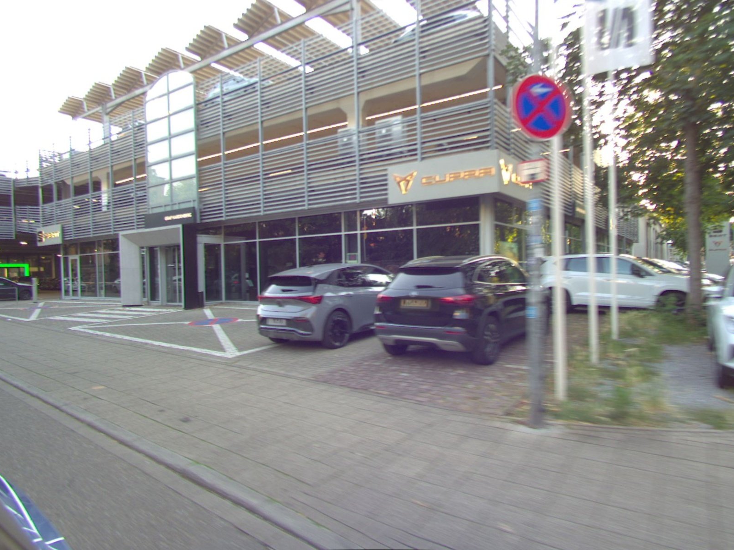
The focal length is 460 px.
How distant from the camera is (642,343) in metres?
7.79

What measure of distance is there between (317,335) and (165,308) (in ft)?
42.9

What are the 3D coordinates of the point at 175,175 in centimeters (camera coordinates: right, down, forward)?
(-777, -392, 1876)

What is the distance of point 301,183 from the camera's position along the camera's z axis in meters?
14.9

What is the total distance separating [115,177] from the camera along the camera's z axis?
25.1 meters

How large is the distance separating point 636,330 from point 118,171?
24303mm

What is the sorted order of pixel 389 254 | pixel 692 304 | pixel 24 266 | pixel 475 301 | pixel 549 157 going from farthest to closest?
1. pixel 24 266
2. pixel 389 254
3. pixel 692 304
4. pixel 475 301
5. pixel 549 157

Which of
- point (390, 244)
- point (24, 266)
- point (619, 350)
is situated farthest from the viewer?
point (24, 266)

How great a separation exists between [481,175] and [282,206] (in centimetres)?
803

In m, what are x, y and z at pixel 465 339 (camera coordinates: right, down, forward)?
(1.37, 0.87, 6.26)

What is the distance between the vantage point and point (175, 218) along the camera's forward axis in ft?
60.7

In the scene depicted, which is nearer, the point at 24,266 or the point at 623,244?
the point at 623,244

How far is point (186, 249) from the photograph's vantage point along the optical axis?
17276mm

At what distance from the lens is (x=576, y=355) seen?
674 cm

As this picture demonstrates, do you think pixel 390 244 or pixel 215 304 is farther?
pixel 390 244

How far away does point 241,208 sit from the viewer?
1801 centimetres

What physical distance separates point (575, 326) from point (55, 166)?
27.9 metres

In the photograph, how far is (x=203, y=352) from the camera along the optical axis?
9.14 m

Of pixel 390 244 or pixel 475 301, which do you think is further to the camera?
pixel 390 244

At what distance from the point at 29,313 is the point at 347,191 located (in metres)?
16.8

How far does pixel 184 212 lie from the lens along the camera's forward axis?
18.1 meters

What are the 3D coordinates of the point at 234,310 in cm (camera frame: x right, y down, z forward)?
(-485, 124, 1689)

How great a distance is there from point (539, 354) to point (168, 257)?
17.9 metres
